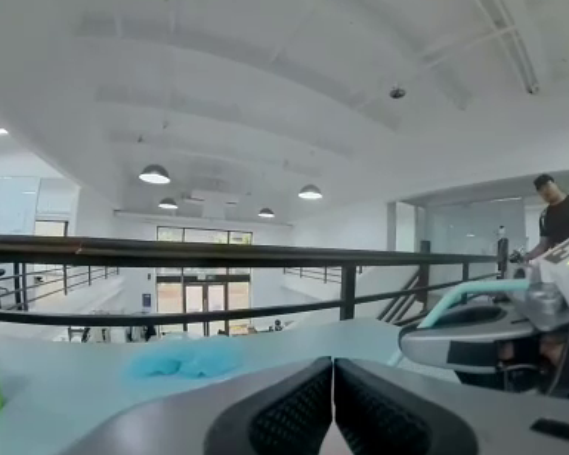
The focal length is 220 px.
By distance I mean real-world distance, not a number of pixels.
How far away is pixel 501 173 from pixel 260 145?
5275mm

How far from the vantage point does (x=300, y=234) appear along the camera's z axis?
7.99m

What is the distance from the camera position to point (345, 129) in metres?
4.84

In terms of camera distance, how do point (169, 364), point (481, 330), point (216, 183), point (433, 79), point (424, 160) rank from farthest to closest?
point (216, 183), point (424, 160), point (433, 79), point (169, 364), point (481, 330)

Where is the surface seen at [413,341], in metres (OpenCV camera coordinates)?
(0.100, 0.092, 0.145)

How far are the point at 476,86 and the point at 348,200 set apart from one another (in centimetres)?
393.3

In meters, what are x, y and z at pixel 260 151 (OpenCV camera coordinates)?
(-0.670, -2.059, 6.050)

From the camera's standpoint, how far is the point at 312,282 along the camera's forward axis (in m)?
6.91

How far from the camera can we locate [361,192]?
5.41 meters

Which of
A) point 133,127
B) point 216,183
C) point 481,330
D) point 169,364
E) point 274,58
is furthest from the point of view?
point 216,183

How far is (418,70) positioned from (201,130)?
179.77 inches

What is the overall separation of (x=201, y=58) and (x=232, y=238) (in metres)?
5.43

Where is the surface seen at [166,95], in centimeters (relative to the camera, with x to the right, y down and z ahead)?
(-235.0, -254.6, 394.6)

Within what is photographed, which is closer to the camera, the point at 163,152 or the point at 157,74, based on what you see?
the point at 157,74

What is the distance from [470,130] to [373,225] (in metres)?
2.92

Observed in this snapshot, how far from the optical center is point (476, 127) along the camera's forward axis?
2.79 metres

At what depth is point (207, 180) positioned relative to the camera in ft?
23.45

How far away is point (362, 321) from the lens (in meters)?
0.79

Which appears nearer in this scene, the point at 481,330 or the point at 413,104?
the point at 481,330

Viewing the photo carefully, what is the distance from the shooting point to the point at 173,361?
1.278 feet

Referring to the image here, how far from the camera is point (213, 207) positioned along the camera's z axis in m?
7.08

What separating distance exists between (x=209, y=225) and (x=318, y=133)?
4528mm

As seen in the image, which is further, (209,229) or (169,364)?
(209,229)
